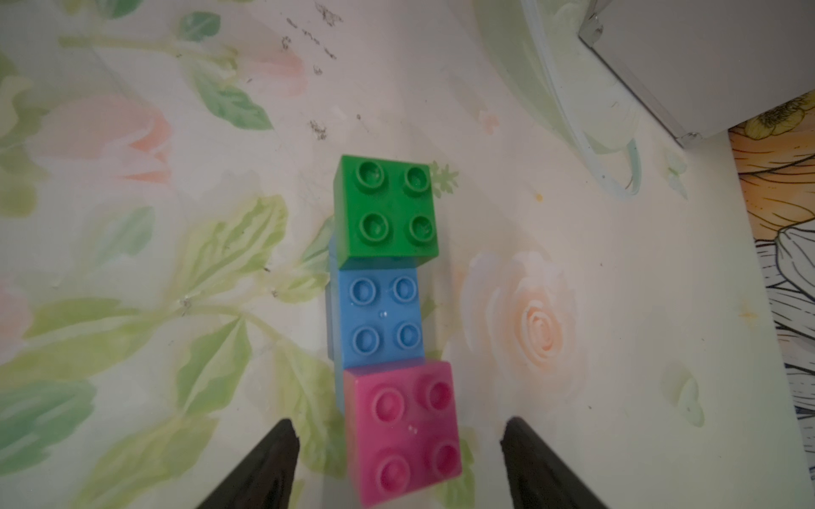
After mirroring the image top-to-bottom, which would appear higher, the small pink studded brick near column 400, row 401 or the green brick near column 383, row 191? the small pink studded brick
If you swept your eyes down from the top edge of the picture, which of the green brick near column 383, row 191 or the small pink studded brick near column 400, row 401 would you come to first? the green brick
